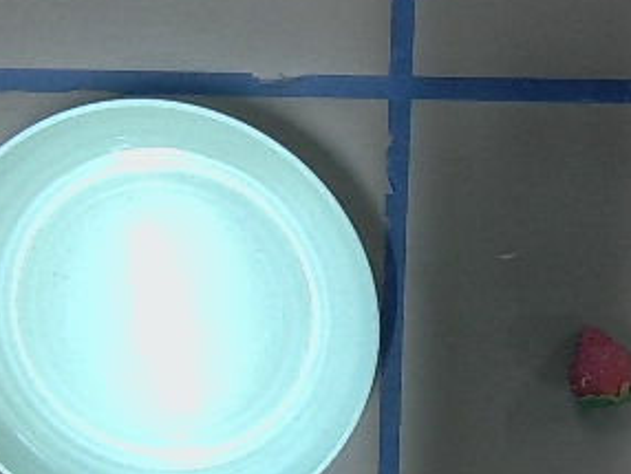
Pixel (446, 439) — depth? (in centimetres) Roughly is fine. Reply in plain English.
48cm from the camera.
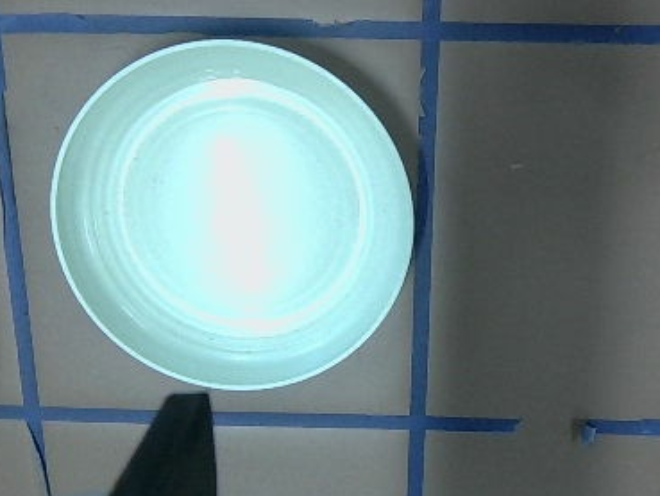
Pixel (124, 215) — depth? (in centimetres) Roughly is fine. Reply in plain English.
48cm from the camera.
